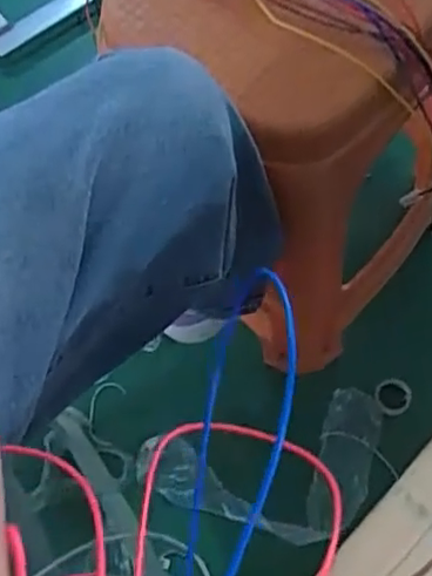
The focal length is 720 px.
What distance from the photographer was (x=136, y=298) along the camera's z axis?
456 mm

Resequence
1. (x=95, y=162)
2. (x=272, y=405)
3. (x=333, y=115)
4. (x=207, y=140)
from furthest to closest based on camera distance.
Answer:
(x=272, y=405), (x=333, y=115), (x=207, y=140), (x=95, y=162)

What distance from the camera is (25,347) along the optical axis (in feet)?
1.293

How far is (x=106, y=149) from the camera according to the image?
390 millimetres

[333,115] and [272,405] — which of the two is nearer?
[333,115]

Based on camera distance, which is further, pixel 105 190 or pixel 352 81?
pixel 352 81

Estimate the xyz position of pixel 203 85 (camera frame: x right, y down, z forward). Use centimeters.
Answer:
(-0.7, -12.1, 42.2)

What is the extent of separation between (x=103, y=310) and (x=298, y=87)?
266 millimetres

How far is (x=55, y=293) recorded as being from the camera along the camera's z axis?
39.2 centimetres

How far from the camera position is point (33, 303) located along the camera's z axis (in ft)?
1.283

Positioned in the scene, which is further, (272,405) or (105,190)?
(272,405)

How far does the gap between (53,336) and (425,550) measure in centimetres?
23.9

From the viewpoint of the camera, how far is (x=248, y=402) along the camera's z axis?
925mm

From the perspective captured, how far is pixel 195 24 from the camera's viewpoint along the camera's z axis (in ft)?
2.068

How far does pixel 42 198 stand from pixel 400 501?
251 mm

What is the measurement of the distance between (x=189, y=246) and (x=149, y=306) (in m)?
0.051

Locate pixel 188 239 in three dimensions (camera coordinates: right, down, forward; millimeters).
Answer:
(-17, -30, 449)

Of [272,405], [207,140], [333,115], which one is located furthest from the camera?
[272,405]

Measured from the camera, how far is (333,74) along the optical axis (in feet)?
1.939

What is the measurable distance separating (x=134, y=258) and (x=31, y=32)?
34.60 inches

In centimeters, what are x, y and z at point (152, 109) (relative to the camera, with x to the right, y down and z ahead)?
(-3.6, -9.9, 39.6)

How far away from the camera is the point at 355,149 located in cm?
62.7

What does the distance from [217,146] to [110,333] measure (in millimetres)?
139
